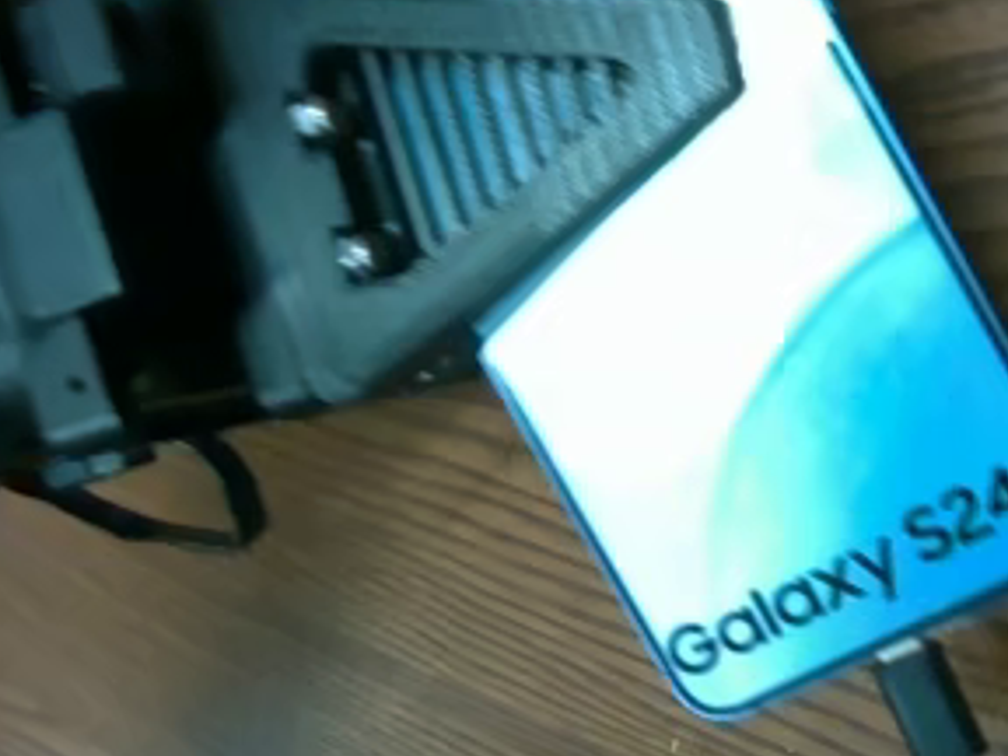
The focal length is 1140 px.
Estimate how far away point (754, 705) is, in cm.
19.4
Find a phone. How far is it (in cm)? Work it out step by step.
Location: (754, 365)
Opposite edges: (487, 329), (883, 113)
Span in the image = sqrt((883 - 487)^2 + (329 - 113)^2) = 451 px
True span: about 7.2 cm
Depth = focal length * true span / span in the image = 1140 * 7.2 / 451 = 18.2 cm
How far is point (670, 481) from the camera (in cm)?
19.0
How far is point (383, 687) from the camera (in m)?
0.316
